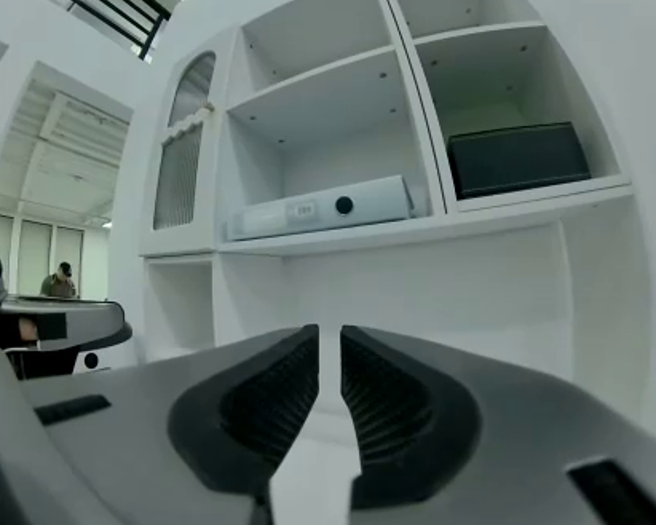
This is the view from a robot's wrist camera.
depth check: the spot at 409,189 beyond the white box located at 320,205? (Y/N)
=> Y
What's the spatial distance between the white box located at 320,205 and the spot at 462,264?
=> 0.365 m
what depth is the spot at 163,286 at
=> 0.600 m
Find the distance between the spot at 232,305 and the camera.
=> 0.485 m
